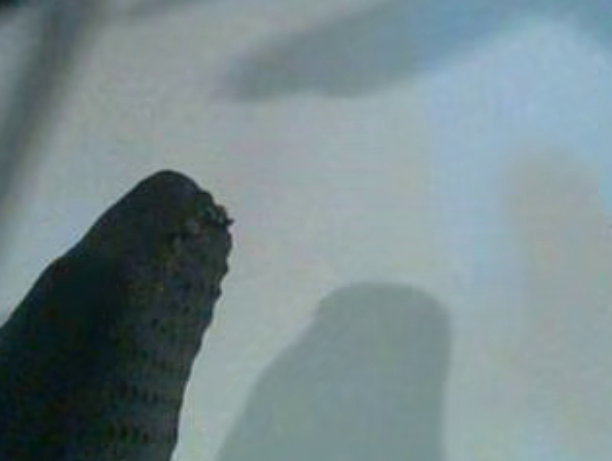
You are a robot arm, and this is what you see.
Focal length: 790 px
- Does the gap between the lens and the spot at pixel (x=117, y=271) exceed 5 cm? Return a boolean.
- true
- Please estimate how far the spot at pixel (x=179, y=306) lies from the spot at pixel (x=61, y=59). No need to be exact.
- 20 cm
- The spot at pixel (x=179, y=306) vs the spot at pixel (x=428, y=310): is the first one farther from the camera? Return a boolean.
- false
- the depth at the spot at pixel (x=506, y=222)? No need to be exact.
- 17 cm
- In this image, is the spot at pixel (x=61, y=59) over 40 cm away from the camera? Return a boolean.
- false
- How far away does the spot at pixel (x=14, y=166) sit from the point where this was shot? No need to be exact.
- 25 cm
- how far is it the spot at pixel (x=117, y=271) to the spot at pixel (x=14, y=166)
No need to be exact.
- 19 cm
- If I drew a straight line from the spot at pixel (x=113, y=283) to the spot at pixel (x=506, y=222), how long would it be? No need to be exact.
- 11 cm
